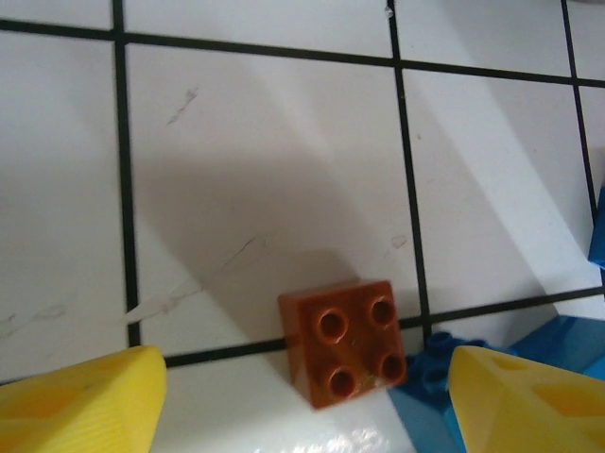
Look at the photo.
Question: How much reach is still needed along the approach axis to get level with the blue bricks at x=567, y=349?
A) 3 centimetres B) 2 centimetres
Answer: A) 3 centimetres

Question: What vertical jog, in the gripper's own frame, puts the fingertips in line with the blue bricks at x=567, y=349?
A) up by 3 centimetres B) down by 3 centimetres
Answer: B) down by 3 centimetres

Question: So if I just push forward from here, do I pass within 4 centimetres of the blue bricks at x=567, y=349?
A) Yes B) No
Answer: B) No

